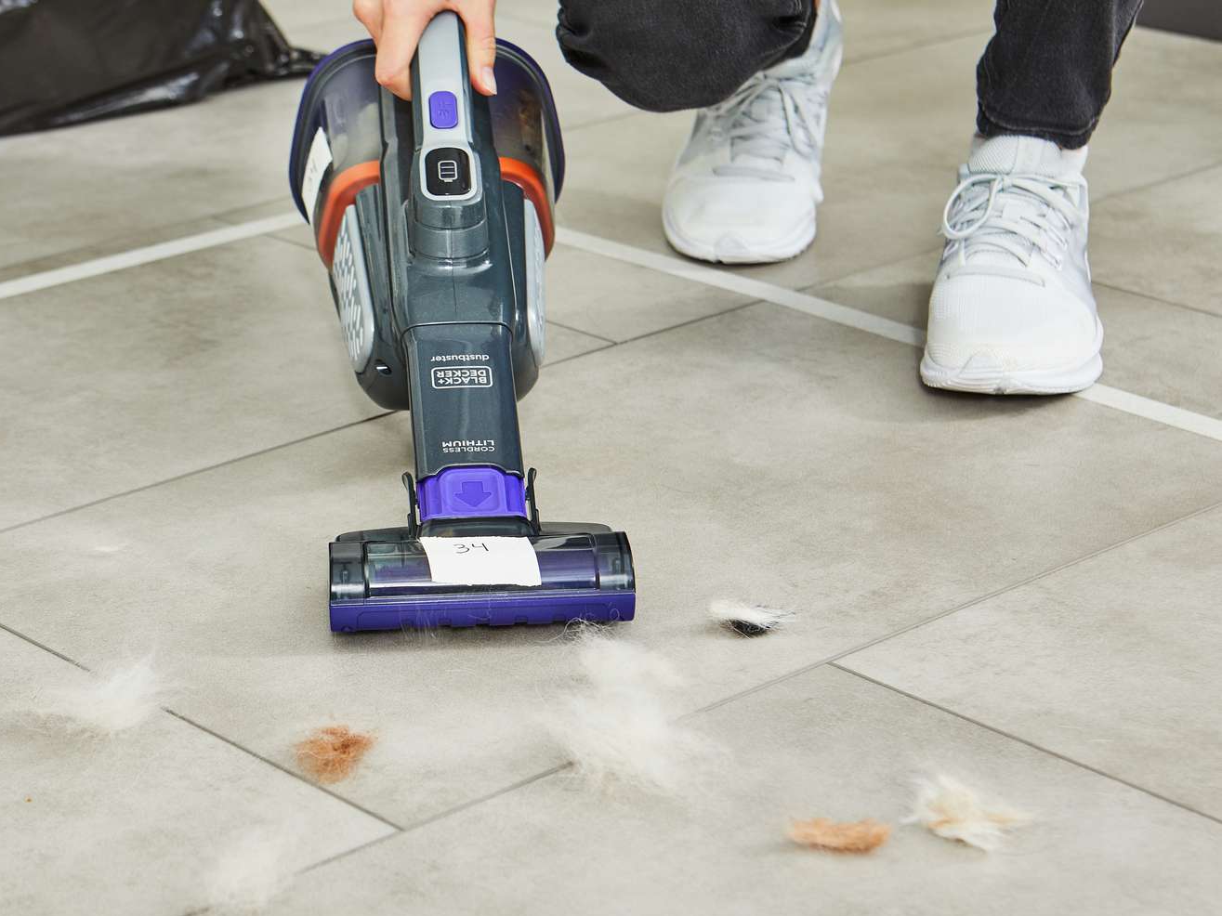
Query: Ranking point (649, 318) and the vacuum grip by distance from the camera, which comes out farther? Return JSON.
Result: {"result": "point (649, 318)"}
Query: How far does the camera sit from the vacuum nozzle in metres? Round it. Return JSON.
Result: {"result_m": 1.3}
Query: Compute the depth of the handheld vacuum cleaner in camera coordinates. Use metres. Round it. Return JSON.
Result: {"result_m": 1.4}
Query: Which is farther from the spot the photo was taken from, the clump of pet hair at (625, 719) or the dust collection canister? Return JSON.
Result: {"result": "dust collection canister"}
Query: Quick one: depth of the white sneaker at (1016, 275) in metres? Round it. Return JSON.
Result: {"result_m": 1.7}
Query: I want to know how far the white sneaker at (1016, 275) is from the vacuum nozzle at (425, 600). Use metres. Round it. Return JSON.
Result: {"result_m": 0.5}
Query: Give the 3D distance separating the vacuum grip at (447, 142) and the clump of pet hair at (625, 719). Use metres. Round it. Return JSON.
Result: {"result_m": 0.3}
Query: the camera and point (348, 575) less than 3 m apart? Return JSON.
Result: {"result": true}
